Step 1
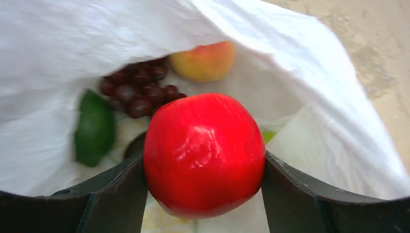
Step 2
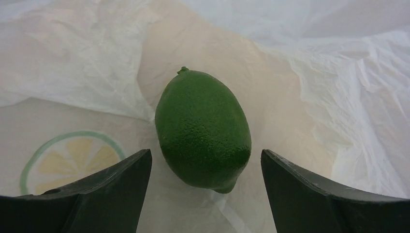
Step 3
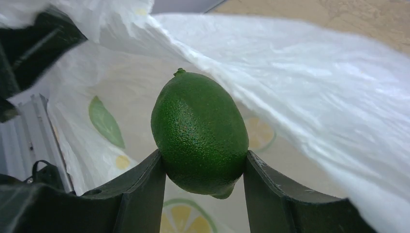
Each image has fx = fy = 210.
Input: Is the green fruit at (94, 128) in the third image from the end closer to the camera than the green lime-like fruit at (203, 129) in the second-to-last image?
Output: No.
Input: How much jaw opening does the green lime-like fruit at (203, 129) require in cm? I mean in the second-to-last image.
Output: 7.3 centimeters.
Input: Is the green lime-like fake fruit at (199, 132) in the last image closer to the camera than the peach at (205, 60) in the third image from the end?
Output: Yes.
